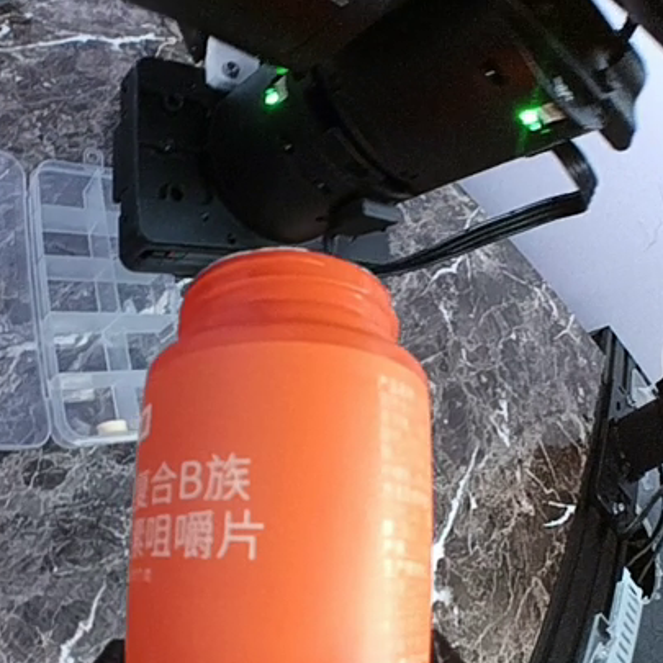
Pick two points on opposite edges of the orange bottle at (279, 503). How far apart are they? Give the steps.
Real size ≈ 4.3 cm
Endpoints: (135, 502), (431, 506)
Apparent size = √((431 − 135)² + (506 − 502)²) = 296 px
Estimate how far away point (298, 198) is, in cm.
15.0
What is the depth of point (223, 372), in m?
0.08
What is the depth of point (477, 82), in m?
0.09
